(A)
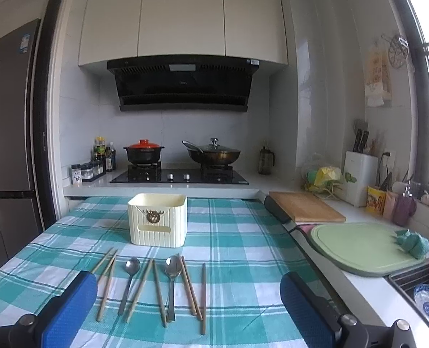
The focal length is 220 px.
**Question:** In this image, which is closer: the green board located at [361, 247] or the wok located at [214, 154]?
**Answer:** The green board is in front.

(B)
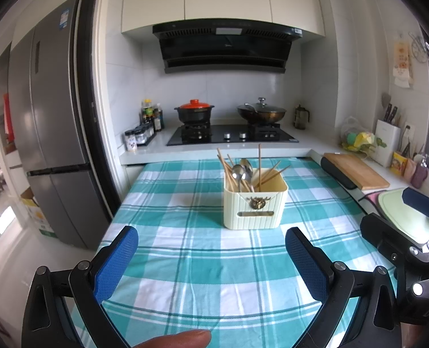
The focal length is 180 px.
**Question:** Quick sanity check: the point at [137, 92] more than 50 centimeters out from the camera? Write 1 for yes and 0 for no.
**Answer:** 1

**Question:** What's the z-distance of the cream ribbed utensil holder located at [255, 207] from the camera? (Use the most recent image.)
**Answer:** Depth: 41.9 centimeters.

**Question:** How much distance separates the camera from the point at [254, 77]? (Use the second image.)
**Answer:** About 119.5 centimeters.

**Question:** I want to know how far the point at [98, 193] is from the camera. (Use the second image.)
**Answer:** I'd say 86.5 centimeters.

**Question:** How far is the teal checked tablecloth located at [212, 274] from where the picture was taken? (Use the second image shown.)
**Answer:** Approximately 34.3 centimeters.

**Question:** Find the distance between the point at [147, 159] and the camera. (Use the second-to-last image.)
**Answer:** Estimated at 127.5 centimeters.

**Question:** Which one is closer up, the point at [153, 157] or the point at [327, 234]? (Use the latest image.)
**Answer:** The nearer one is the point at [327, 234].

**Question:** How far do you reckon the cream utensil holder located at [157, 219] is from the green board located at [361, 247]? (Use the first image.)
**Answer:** The distance is about 57.4 centimeters.

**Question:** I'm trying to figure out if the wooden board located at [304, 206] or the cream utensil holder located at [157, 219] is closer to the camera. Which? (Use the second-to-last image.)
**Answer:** Pretty sure it's the cream utensil holder.

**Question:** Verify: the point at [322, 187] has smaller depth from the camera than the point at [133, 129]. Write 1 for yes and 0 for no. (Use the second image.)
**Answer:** 1

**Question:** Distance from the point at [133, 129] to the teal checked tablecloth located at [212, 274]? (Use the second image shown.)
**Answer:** I get 91.9 centimeters.

